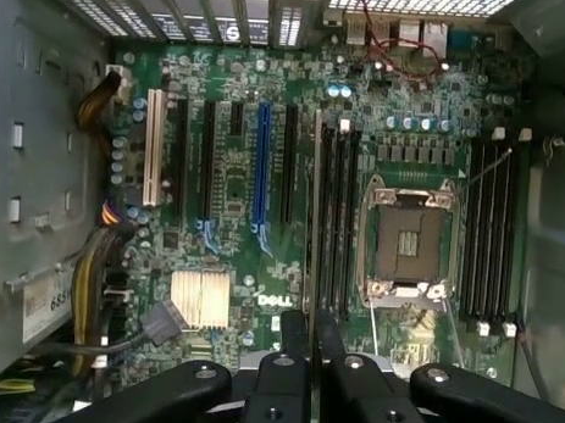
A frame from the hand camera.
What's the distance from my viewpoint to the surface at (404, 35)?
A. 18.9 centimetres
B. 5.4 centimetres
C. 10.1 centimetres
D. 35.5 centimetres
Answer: D.
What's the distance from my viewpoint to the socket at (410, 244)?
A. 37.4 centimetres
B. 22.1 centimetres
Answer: A.
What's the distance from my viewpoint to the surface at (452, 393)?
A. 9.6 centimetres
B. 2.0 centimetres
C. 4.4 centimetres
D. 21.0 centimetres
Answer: A.
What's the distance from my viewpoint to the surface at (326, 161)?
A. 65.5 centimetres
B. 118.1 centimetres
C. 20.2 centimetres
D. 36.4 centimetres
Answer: D.
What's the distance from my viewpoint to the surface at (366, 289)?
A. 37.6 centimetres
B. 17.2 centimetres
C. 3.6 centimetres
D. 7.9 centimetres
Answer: A.
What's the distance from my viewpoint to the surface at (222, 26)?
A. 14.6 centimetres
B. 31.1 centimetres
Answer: B.
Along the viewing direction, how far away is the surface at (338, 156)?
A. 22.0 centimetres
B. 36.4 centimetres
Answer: B.
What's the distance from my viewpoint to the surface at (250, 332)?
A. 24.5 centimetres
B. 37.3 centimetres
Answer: B.
